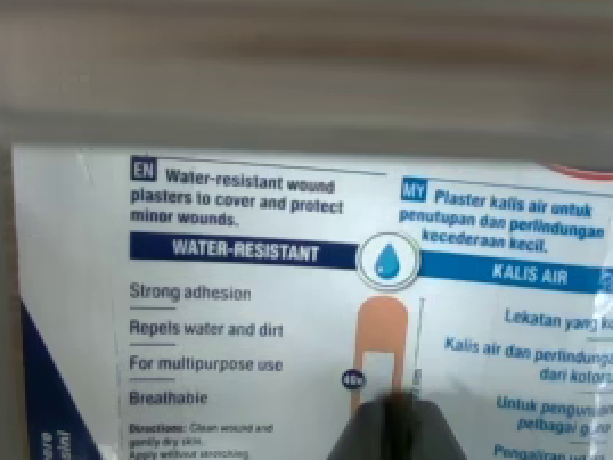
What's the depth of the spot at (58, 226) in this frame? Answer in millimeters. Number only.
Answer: 91
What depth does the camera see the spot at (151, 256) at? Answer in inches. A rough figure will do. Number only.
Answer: 4
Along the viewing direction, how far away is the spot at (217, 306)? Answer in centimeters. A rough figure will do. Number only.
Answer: 9
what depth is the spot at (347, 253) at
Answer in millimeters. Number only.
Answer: 85
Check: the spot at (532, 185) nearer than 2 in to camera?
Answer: No
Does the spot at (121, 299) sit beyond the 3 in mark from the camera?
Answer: Yes
